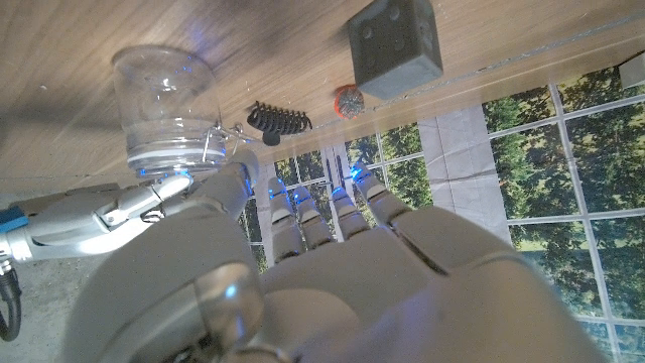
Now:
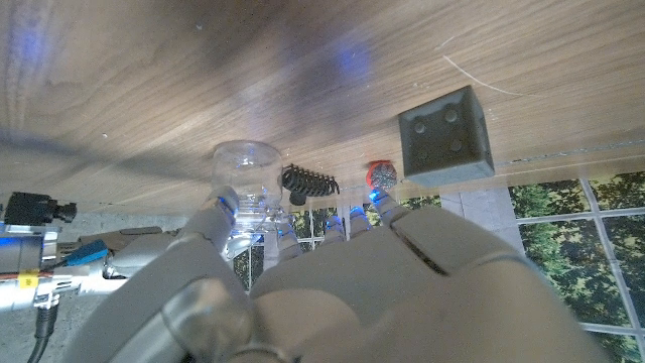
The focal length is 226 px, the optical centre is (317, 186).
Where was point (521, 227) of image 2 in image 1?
[492, 141]
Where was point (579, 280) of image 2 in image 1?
[540, 182]
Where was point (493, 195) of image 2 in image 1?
[468, 113]
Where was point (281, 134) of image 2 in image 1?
[232, 61]
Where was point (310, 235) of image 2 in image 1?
[298, 180]
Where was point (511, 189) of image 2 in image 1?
[484, 105]
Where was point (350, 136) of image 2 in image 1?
[306, 57]
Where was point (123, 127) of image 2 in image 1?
[60, 73]
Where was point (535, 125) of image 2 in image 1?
[491, 20]
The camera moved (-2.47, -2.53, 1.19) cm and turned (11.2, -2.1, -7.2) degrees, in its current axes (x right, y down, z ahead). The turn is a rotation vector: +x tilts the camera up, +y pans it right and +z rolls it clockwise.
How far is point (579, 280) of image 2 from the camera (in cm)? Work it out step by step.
In image 1: (540, 182)
Lens distortion: small, but non-square pixels can throw off triangulation
Depth by eye ≈ 45.7 cm
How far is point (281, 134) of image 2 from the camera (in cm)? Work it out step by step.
In image 1: (232, 61)
Lens distortion: small, but non-square pixels can throw off triangulation
Depth by eye ≈ 22.6 cm
